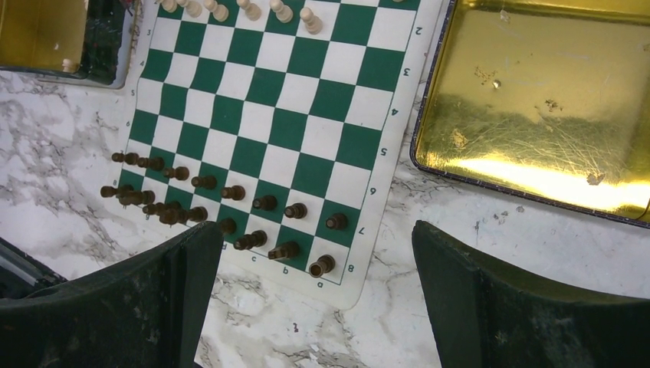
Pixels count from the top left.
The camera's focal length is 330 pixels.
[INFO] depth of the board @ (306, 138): 32.5 centimetres.
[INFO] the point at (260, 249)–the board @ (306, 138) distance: 12.2 centimetres.
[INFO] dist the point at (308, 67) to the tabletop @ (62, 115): 35.4 centimetres.
